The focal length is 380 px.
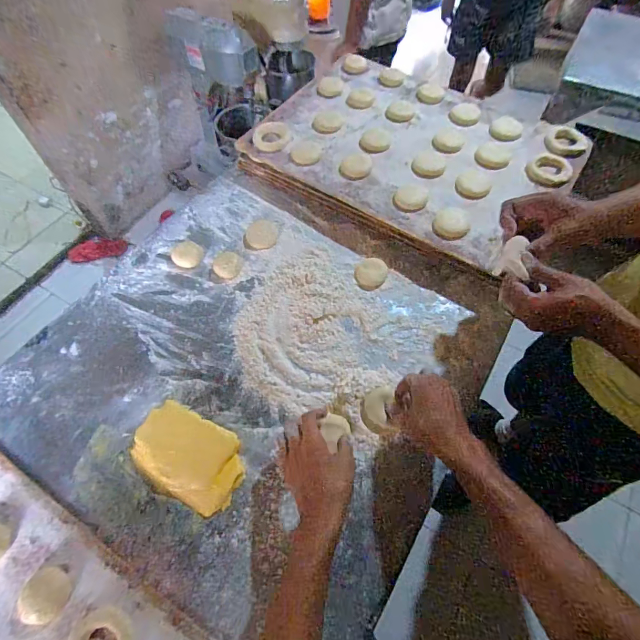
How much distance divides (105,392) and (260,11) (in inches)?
77.82

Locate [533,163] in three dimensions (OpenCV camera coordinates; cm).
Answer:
(41.0, -30.2, 73.9)

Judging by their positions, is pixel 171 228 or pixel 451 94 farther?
pixel 451 94

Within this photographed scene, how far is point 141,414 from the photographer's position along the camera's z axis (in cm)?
55.7

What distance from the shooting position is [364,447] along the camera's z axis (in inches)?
20.90

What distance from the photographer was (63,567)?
0.463 meters

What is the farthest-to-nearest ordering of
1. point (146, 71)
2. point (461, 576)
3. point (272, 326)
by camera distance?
1. point (146, 71)
2. point (272, 326)
3. point (461, 576)

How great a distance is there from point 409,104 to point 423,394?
68.2 centimetres

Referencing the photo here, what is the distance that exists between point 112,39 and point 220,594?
77.95 inches

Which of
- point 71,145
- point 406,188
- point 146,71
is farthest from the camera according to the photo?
point 146,71

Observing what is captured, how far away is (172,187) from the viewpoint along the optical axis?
2.022 meters

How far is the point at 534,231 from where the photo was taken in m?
0.525

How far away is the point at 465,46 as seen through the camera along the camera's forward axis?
1878 millimetres

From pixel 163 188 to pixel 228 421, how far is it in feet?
5.886

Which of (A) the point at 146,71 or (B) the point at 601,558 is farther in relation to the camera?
(A) the point at 146,71

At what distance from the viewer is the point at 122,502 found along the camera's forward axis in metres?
0.499

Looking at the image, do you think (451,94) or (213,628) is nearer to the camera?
(213,628)

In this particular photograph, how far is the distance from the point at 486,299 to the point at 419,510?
0.340 meters

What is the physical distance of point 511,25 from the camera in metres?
1.762

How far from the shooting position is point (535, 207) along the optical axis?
20.52 inches

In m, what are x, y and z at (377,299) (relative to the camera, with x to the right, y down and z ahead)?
(0.097, -0.035, 0.656)

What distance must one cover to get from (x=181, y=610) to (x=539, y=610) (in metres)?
0.383

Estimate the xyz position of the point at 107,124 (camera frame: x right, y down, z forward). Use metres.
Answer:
(-0.933, -0.862, 1.689)
